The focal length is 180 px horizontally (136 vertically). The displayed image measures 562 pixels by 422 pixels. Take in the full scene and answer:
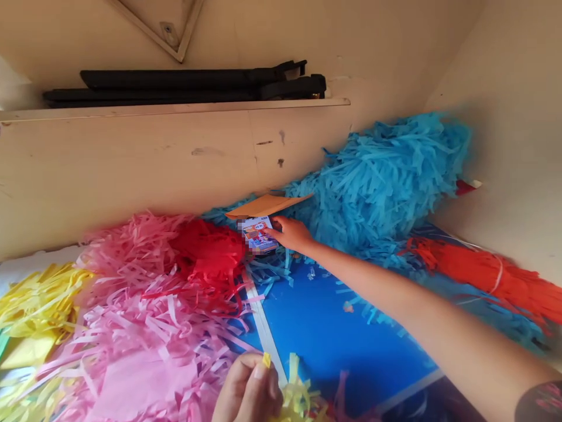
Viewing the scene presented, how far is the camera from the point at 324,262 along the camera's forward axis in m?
0.374

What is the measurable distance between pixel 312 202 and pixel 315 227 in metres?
0.091

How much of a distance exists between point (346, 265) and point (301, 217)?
19.5cm

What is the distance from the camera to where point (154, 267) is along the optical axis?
45.0cm

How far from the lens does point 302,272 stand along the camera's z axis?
0.449m

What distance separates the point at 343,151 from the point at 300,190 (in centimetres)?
17.5

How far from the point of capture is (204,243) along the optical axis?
499mm

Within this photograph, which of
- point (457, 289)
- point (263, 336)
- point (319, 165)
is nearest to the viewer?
point (263, 336)

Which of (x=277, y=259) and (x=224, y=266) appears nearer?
(x=224, y=266)

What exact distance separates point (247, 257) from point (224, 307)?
0.462 ft

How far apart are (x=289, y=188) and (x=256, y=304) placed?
395 millimetres

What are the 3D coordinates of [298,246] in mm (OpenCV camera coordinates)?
(39, 102, 395)

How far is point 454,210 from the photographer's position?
50.2 centimetres

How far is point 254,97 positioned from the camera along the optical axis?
1.006 ft

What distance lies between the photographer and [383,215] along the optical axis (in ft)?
1.437

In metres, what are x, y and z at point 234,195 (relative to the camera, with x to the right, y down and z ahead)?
(-0.139, -0.062, 0.568)

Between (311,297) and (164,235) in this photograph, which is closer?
(311,297)

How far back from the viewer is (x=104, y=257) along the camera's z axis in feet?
1.354

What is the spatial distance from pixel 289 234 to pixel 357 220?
0.565 feet

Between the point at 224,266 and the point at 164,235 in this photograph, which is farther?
the point at 164,235

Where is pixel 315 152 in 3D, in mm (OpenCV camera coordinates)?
(101, -226, 530)

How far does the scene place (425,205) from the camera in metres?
0.448

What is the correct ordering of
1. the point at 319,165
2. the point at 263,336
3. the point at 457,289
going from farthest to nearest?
the point at 319,165
the point at 457,289
the point at 263,336
